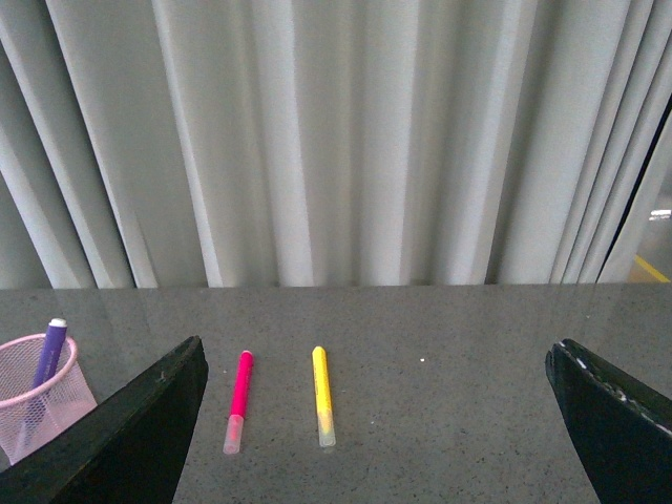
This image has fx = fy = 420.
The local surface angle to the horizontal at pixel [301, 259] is 84°.
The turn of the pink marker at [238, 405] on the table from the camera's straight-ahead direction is 3°.
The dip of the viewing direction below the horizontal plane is 27°.
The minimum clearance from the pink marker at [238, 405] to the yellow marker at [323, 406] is 71 millimetres.
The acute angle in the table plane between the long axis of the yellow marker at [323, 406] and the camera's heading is 5°.
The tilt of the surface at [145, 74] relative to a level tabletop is 82°.
